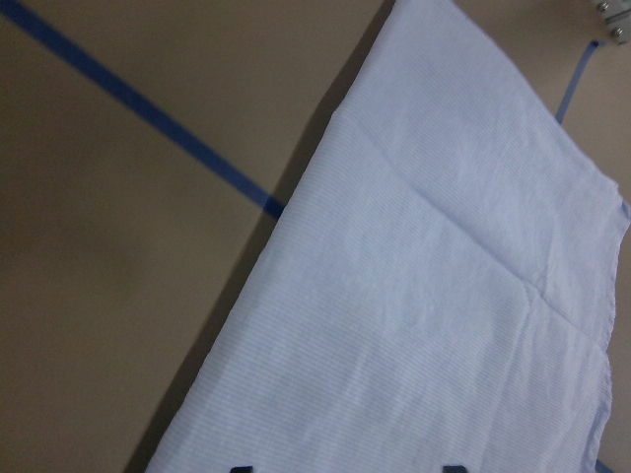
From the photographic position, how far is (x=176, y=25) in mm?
235

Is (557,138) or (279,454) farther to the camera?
(557,138)

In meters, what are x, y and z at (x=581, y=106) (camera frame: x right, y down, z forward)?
(0.248, -0.124, 0.428)

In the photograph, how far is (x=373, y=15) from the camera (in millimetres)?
303

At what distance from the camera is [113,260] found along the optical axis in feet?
0.707

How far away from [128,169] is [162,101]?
0.128ft

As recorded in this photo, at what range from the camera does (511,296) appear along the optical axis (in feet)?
1.148

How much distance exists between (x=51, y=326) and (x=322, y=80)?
0.651 ft

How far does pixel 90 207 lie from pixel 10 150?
0.039 metres

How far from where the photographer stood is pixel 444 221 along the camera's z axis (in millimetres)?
325

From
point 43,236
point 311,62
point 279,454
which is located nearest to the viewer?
point 43,236

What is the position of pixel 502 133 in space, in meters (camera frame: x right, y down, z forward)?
(0.148, -0.084, 0.364)

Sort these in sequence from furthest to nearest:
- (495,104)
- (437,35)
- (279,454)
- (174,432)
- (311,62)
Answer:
(495,104) → (437,35) → (311,62) → (279,454) → (174,432)

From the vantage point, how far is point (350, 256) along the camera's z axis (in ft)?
0.917

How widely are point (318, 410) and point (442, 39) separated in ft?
0.887

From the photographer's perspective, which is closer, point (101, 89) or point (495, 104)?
point (101, 89)

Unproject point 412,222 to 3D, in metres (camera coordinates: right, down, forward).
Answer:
(0.065, -0.011, 0.309)

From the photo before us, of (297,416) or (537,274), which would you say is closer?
(297,416)

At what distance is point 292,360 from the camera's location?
0.260m

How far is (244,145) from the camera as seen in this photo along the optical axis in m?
0.252

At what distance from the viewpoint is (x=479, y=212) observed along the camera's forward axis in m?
0.344

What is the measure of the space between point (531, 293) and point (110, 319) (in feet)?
1.019

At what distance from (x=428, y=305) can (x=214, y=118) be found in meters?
0.184
